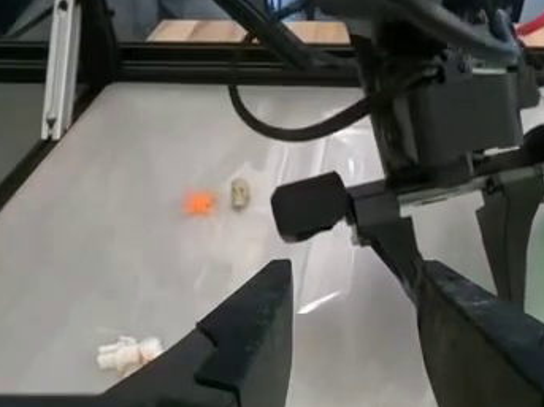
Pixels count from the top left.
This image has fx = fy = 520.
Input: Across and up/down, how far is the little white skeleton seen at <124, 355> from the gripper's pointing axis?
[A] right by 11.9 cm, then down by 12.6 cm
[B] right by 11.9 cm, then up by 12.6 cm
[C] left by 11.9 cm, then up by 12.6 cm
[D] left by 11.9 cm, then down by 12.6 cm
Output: [D]
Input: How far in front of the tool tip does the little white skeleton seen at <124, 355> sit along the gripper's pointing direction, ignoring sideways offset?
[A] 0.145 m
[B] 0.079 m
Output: [A]
